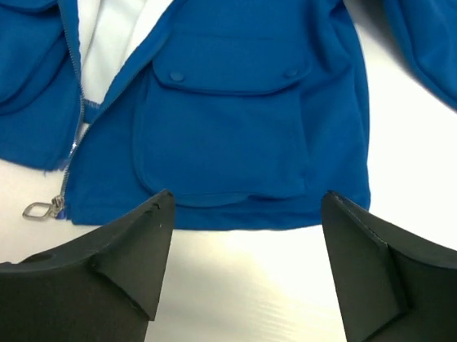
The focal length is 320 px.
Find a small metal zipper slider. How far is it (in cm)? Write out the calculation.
Pixel: (54, 208)
Edges: (23, 216), (63, 204)
Apparent size = sqrt((63 - 23)^2 + (216 - 204)^2) = 42 px
Physical size ≈ 3.3 cm
Depth = focal length * physical size / apparent size = 320 * 3.3 / 42 = 25.1 cm
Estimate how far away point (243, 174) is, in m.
0.282
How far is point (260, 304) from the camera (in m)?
0.269
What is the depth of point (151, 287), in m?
0.112
